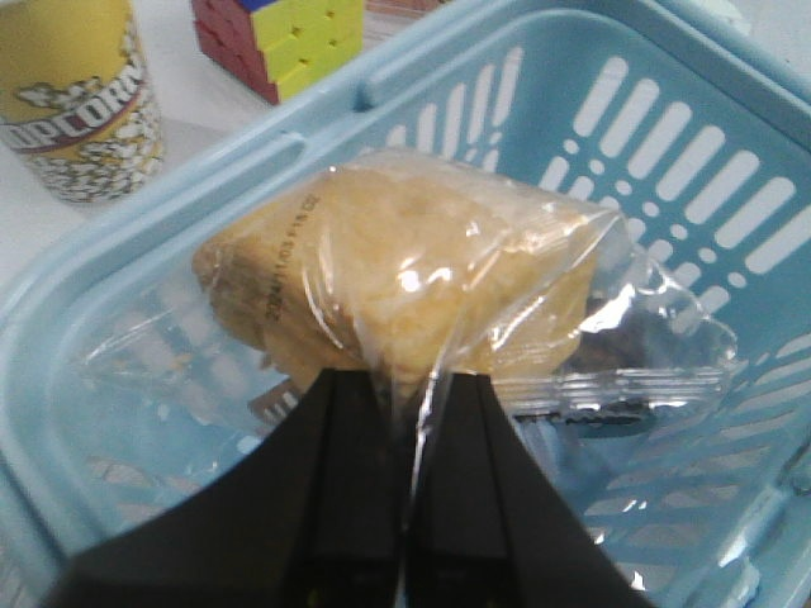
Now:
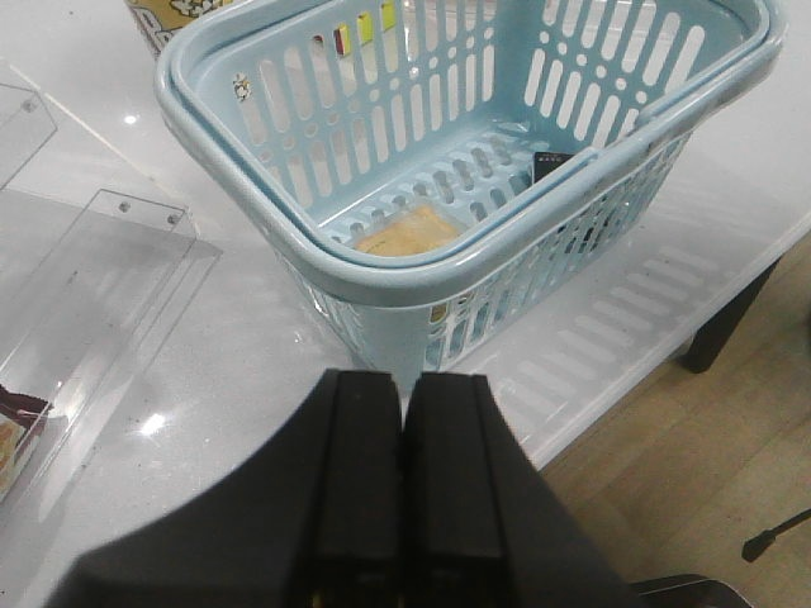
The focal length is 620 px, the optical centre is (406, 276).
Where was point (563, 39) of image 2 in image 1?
[600, 157]
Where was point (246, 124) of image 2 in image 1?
[147, 356]
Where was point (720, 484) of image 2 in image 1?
hidden
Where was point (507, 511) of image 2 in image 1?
on the gripper
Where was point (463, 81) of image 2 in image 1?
hidden
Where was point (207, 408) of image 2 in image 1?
out of view
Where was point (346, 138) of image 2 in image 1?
hidden
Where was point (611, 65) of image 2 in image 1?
[668, 207]
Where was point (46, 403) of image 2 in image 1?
out of view
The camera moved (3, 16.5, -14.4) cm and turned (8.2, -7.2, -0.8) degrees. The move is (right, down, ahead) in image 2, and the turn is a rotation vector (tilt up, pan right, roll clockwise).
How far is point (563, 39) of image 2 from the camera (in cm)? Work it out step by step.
Match in image 1: (600, 157)
Lens distortion: small
With the camera's turn undone = (600, 157) rotated by (-8.2, 7.2, 0.8) degrees = (687, 247)
Disparity in y = 247 - 39 = 208 px
Pixels from centre = 247 - 276 = -29 px
Depth = (focal length * move down - pixels from centre * move ahead) / disparity = (620 * 16.5 - (-29) * (-14.4)) / 208 = (10230 - 417.6) / 208 = 9812.4 / 208 = 47.2 cm
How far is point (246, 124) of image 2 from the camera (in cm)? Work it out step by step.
Match in image 1: (147, 356)
Lens distortion: small
With the camera's turn undone = (147, 356) rotated by (-8.2, 7.2, 0.8) degrees = (227, 440)
Disparity in y = 440 - 124 = 316 px
Pixels from centre = 440 - 276 = 164 px
Depth = (focal length * move down - pixels from centre * move ahead) / disparity = (620 * 16.5 - 164 * (-14.4)) / 316 = (10230 - (-2361.6)) / 316 = 12591.6 / 316 = 39.8 cm
